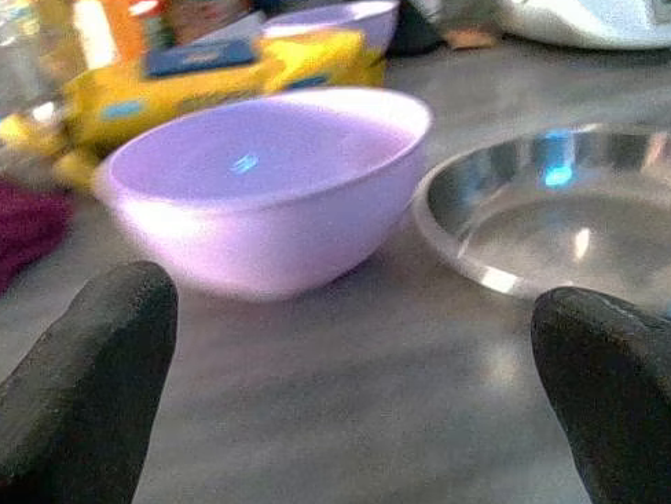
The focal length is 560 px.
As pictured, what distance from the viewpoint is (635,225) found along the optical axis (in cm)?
24.6

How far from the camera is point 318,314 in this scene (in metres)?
0.229

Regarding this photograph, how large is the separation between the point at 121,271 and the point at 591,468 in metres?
0.079

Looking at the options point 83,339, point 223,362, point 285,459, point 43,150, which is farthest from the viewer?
point 43,150

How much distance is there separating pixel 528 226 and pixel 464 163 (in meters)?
0.043

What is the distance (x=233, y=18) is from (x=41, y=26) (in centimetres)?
22.4

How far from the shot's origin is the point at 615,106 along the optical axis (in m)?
0.401

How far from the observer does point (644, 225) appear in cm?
24.5

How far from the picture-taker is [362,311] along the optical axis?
0.746 feet

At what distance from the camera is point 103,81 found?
1.336 feet

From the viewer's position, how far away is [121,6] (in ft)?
1.719

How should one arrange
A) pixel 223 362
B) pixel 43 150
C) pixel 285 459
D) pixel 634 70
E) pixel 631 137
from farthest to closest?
pixel 634 70
pixel 43 150
pixel 631 137
pixel 223 362
pixel 285 459

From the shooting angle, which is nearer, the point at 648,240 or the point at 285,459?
the point at 285,459

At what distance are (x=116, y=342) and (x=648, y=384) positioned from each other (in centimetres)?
6.8

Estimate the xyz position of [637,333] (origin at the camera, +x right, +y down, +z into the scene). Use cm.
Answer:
(4.1, 1.1, 7.6)

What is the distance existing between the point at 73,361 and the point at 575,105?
421 mm

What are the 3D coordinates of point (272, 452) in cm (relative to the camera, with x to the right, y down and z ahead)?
(-2.0, 6.3, 17.3)

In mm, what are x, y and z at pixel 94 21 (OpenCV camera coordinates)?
(-228, -217, 521)

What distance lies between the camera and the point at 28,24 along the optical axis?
0.613 meters

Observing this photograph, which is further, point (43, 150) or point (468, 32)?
point (468, 32)

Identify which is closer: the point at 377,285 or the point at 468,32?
the point at 377,285

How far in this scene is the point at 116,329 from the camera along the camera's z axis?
7.4 cm

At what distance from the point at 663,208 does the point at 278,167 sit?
178 mm
